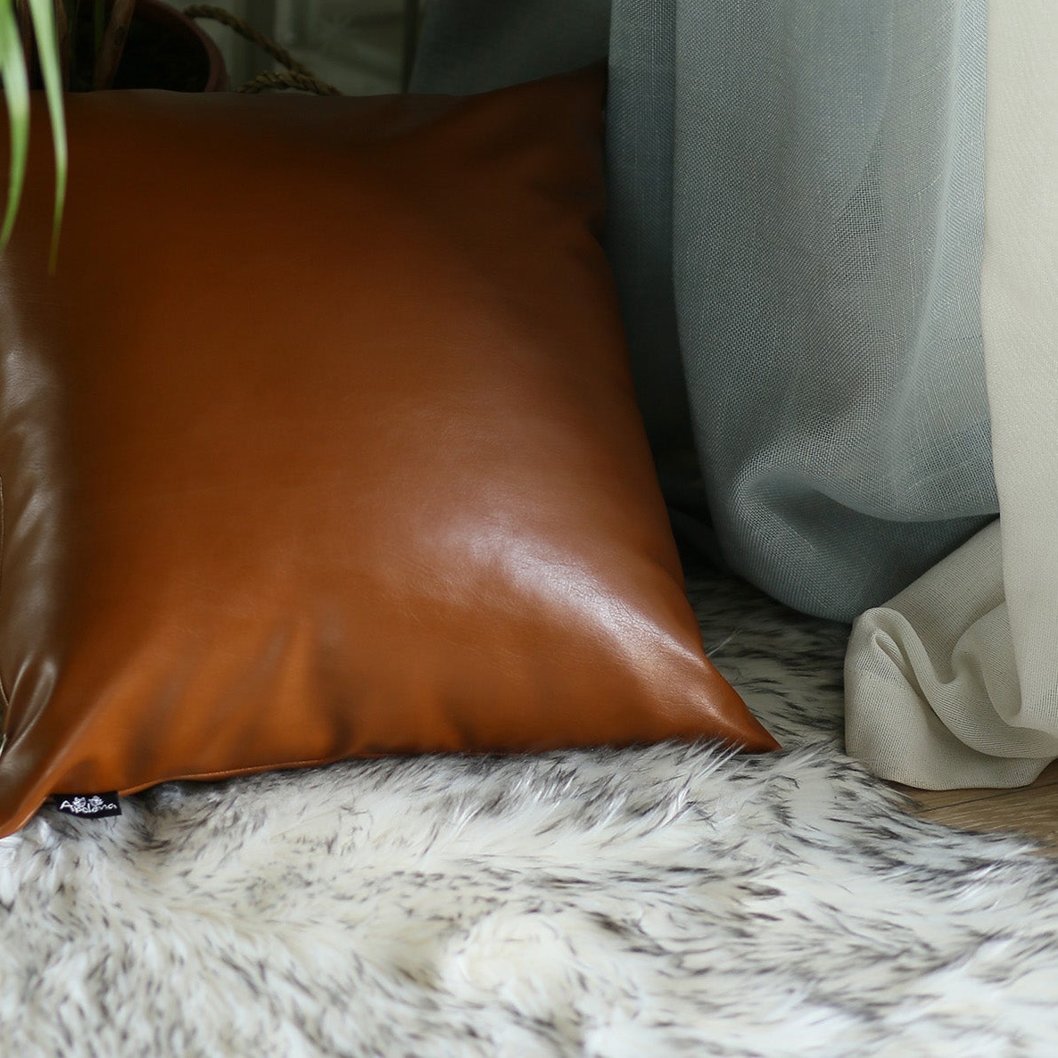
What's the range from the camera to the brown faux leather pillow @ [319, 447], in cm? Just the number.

113

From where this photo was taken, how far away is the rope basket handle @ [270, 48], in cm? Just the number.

148

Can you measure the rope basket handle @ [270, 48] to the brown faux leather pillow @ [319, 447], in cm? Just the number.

43

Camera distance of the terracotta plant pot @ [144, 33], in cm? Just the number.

148

